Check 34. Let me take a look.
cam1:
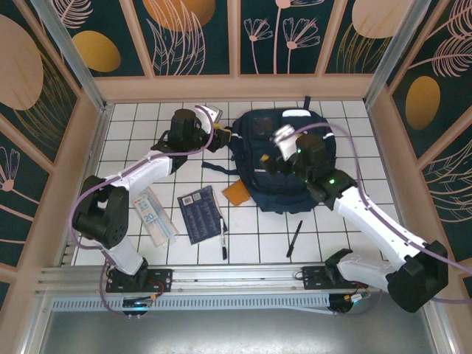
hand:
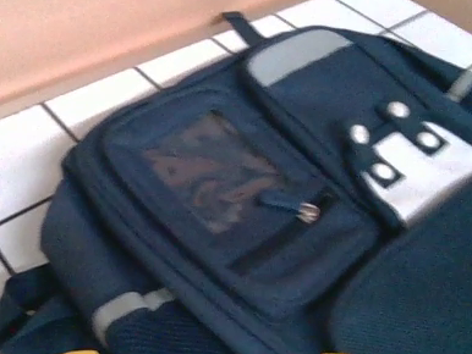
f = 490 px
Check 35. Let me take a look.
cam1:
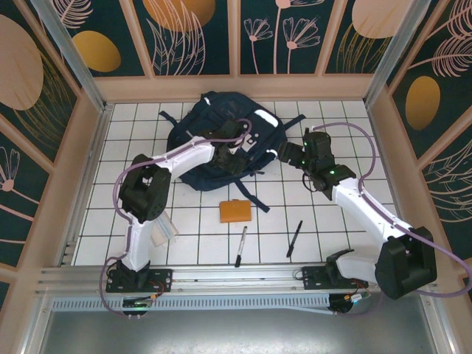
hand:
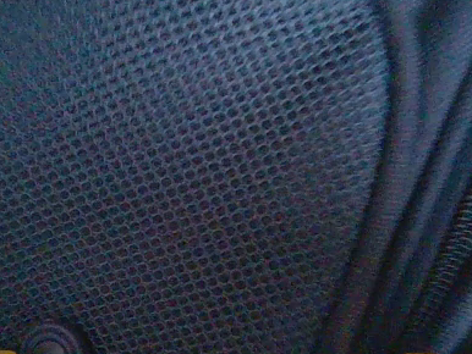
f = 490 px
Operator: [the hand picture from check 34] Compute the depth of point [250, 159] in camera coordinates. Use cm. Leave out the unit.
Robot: 33.7
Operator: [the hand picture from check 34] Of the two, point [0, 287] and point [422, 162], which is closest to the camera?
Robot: point [0, 287]
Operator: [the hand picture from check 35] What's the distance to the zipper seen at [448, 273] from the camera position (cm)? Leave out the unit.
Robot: 9.5
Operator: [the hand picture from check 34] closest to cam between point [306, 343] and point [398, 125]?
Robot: point [306, 343]
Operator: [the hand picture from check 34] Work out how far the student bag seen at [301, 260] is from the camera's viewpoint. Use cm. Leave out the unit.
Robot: 28.3
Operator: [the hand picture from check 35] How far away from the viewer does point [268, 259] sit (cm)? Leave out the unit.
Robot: 8.5
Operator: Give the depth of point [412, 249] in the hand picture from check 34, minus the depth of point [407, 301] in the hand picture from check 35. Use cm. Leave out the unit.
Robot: 20.5
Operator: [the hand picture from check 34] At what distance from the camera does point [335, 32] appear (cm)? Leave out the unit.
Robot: 44.8
